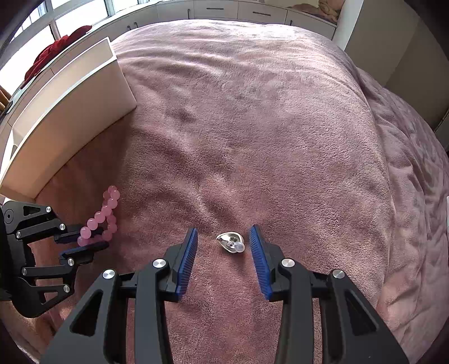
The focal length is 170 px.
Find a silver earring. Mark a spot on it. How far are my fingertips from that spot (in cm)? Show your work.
Where the fingertips would meet: pixel (225, 233), depth ≈ 12.9 cm
Silver earring: pixel (233, 242), depth ≈ 14.8 cm
Forward = object depth - fingertip depth = 14.8 - 12.9 = 1.9 cm
Right of the fingertips ≈ 0.7 cm
Down from the fingertips ≈ 1.3 cm
Straight-line distance = √(forward² + right² + down²) = √(1.9² + 0.7² + 1.3²) = 2.4 cm
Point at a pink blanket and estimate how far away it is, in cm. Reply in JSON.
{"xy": [251, 124], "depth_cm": 19.7}
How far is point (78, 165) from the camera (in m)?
0.189
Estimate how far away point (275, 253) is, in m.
0.087
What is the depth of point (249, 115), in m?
0.202
